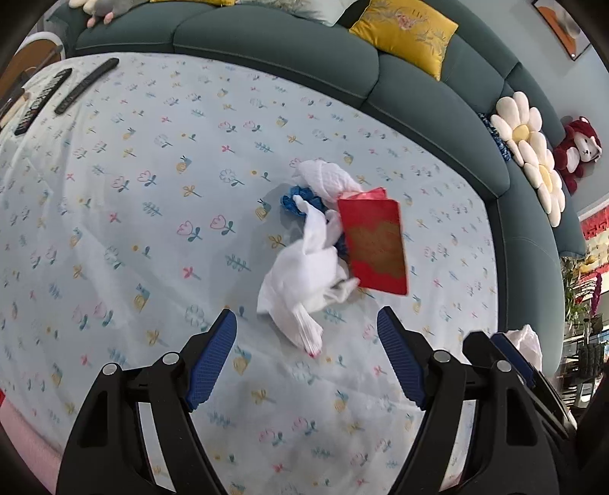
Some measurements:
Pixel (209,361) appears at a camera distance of 0.082 meters.
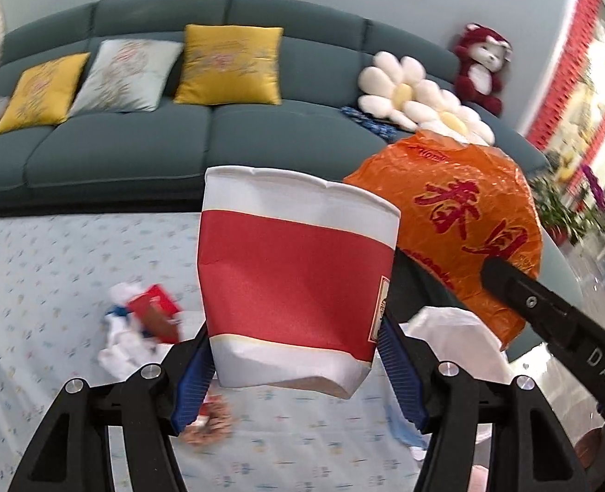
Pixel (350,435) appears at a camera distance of 0.315 meters.
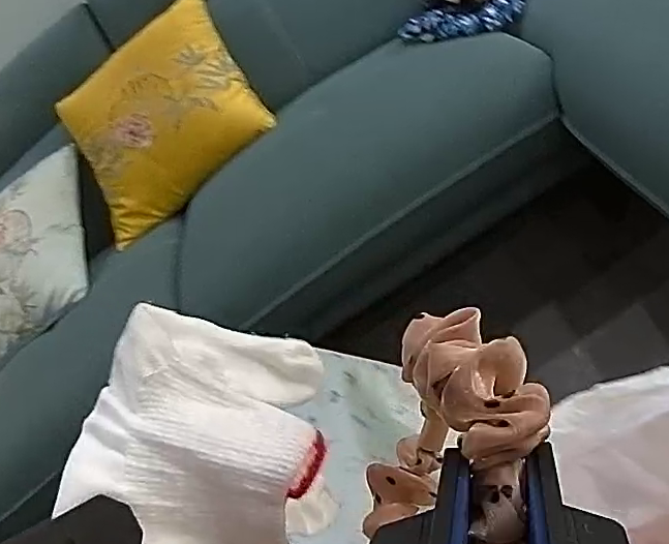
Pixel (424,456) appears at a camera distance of 0.149 meters.
